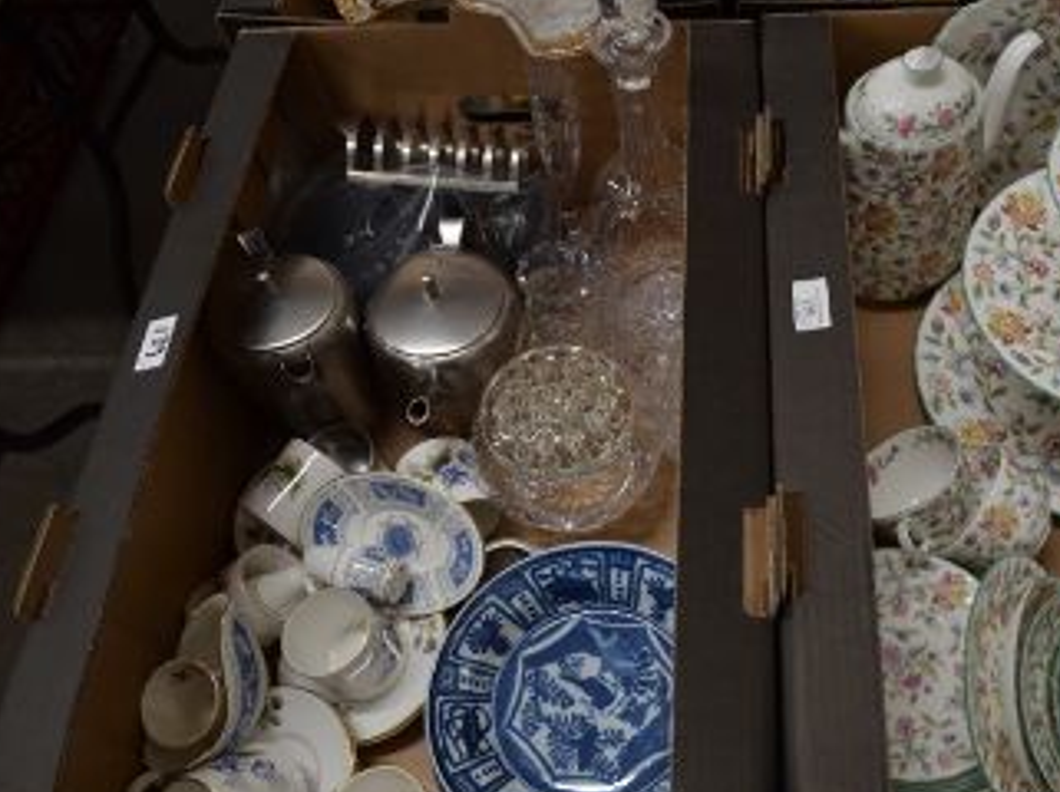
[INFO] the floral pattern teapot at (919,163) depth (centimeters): 103.6
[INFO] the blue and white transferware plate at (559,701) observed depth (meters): 0.993
